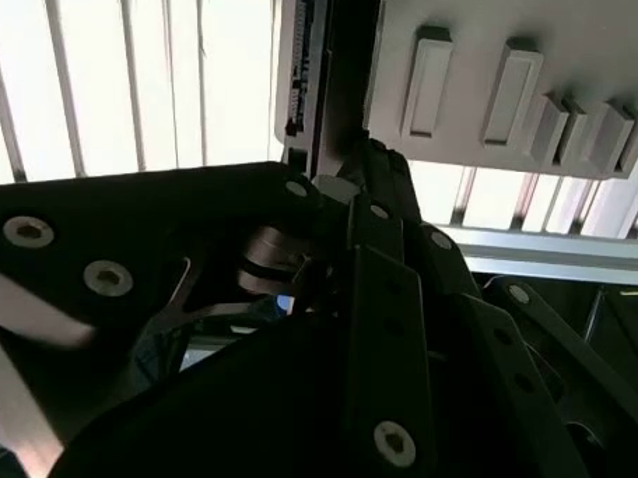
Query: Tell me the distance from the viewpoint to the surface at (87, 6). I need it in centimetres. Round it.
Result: around 29 centimetres
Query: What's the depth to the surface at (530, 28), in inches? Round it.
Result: around 11 inches
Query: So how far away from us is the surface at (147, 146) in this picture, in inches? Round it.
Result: around 13 inches
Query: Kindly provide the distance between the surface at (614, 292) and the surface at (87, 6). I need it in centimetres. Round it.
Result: around 125 centimetres
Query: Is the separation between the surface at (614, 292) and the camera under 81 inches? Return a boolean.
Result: true
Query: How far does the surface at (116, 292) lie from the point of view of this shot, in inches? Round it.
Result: around 3 inches
